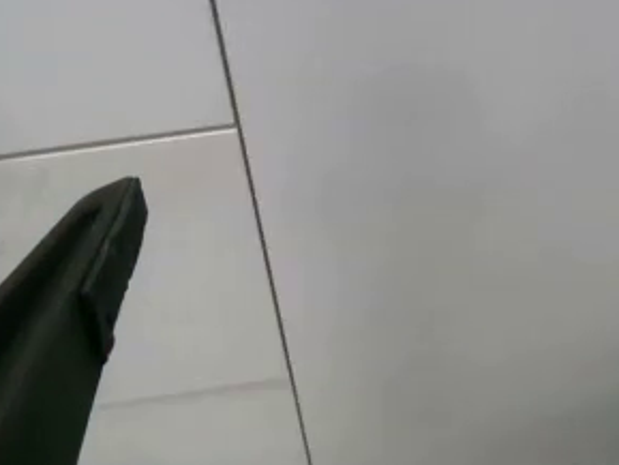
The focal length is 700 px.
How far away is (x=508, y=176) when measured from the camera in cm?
42.1

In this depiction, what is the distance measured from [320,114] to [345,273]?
11.6 cm

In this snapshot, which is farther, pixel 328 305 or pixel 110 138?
pixel 328 305

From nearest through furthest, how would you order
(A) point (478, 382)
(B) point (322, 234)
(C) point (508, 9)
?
(C) point (508, 9)
(B) point (322, 234)
(A) point (478, 382)

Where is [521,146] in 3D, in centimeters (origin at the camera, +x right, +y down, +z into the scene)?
(12.6, -5.0, 40.9)

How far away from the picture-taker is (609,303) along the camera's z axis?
1.607 feet

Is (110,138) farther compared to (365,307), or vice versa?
(365,307)

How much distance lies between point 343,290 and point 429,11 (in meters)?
0.192

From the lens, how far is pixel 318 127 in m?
0.395

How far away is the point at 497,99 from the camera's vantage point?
0.389 metres

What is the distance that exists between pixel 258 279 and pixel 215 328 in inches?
2.03

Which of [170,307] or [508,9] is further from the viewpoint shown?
[170,307]

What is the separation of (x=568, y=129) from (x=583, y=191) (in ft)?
0.159

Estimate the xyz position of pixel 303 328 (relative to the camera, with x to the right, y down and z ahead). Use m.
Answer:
(-0.003, 0.067, 0.489)

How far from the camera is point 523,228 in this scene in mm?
445

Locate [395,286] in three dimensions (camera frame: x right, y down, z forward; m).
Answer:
(0.058, 0.036, 0.469)

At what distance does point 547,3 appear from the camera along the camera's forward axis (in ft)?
1.170

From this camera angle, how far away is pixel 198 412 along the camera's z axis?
21.10 inches

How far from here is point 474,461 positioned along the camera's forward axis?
599 mm

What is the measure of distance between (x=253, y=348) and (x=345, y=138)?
17.6 centimetres

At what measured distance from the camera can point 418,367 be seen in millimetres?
520

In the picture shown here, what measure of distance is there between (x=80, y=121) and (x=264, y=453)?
31.2cm

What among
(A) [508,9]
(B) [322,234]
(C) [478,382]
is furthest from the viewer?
(C) [478,382]
